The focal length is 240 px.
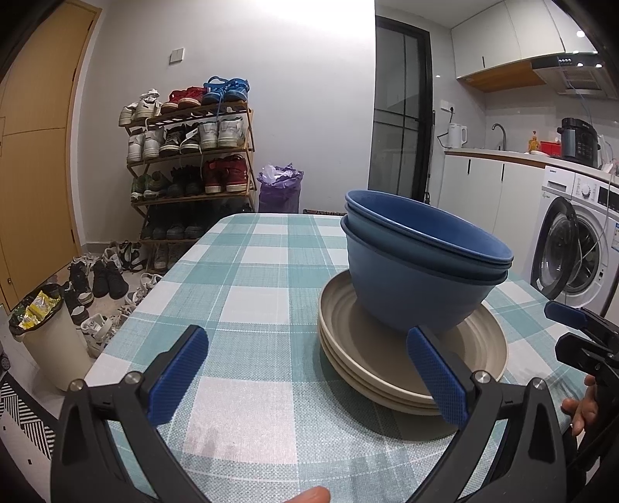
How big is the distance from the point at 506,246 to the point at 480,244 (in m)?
0.041

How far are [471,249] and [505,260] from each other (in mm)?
103

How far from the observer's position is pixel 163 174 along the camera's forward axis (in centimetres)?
109.5

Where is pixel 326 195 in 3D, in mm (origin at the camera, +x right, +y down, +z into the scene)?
(107, -352, 1317)

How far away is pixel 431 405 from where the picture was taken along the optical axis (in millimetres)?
113

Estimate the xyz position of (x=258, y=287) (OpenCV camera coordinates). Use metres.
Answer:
(-0.066, 0.041, 0.310)

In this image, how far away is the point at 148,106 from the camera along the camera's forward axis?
30.91 inches

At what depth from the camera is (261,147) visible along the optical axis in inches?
46.52

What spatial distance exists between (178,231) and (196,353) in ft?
3.750

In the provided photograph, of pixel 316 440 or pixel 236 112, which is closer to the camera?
pixel 316 440

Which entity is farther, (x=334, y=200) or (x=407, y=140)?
(x=407, y=140)

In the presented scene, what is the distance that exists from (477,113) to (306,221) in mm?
2417

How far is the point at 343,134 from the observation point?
1180 millimetres

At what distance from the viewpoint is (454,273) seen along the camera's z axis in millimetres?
129

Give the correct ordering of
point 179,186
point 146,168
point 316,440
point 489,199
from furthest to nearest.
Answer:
point 489,199
point 146,168
point 179,186
point 316,440

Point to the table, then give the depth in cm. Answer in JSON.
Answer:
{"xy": [248, 271], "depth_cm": 34.9}

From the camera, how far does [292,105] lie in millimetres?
1100

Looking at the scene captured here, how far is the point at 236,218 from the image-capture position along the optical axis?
0.618 m
